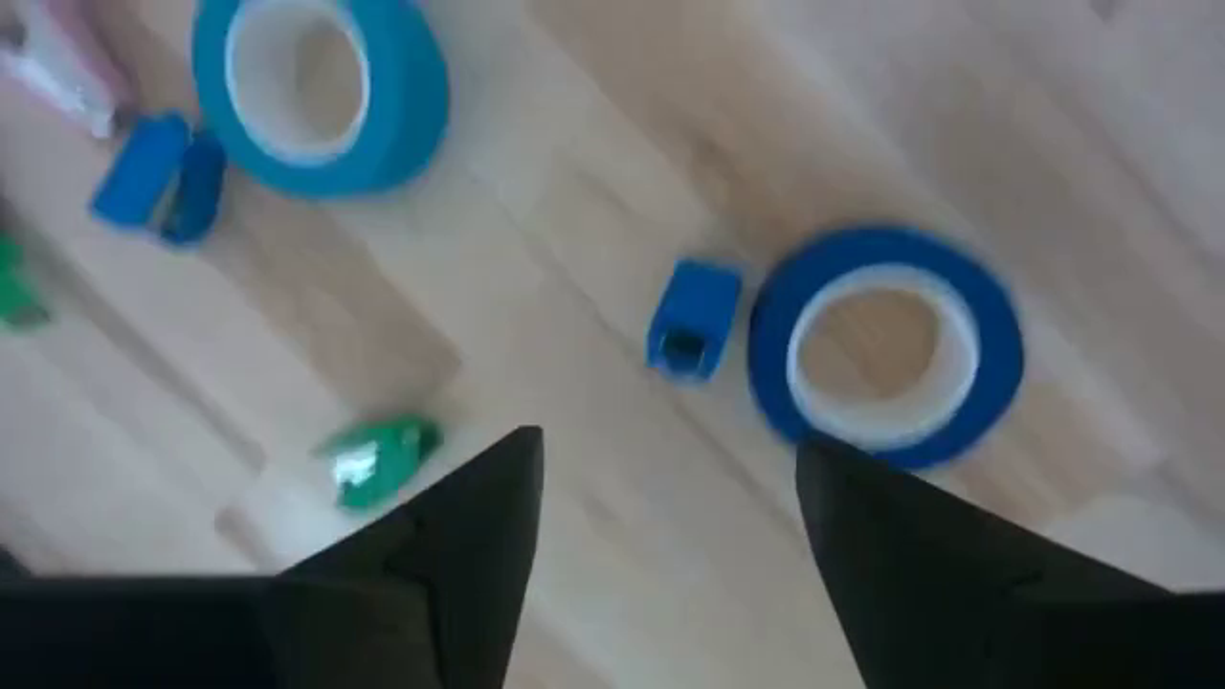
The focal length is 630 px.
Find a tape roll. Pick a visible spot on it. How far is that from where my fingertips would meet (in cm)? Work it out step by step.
Where the fingertips would meet: at (674, 455), depth ≈ 10.9 cm
Tape roll: at (915, 429), depth ≈ 14.8 cm
Ahead = object depth - fingertip depth = 14.8 - 10.9 = 3.9 cm
Right of the fingertips ≈ 6.1 cm
Down from the fingertips ≈ 0.1 cm
Distance = sqrt(ahead^2 + right^2 + down^2) = sqrt(3.9^2 + 6.1^2 + 0.1^2) = 7.2 cm
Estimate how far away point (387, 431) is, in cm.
20.0
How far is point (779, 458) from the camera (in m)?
0.185
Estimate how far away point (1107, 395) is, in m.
0.160
